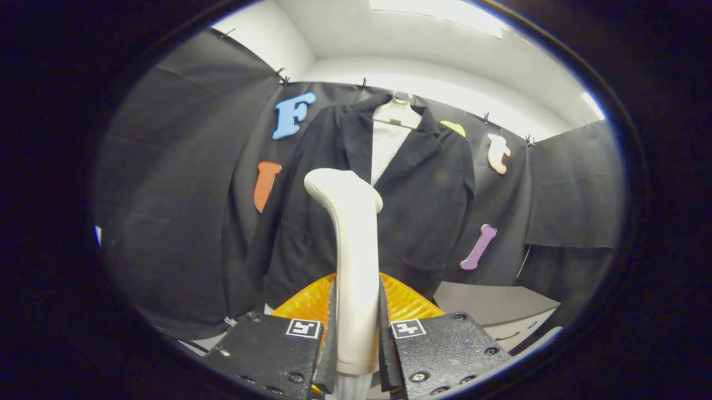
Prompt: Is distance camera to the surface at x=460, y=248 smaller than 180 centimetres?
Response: Yes

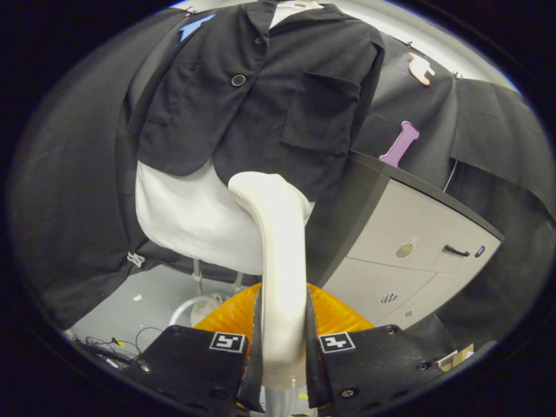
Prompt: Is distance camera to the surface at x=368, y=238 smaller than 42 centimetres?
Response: Yes

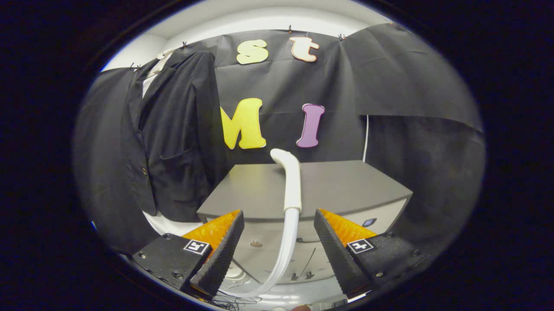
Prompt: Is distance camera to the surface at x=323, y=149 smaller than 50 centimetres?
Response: No

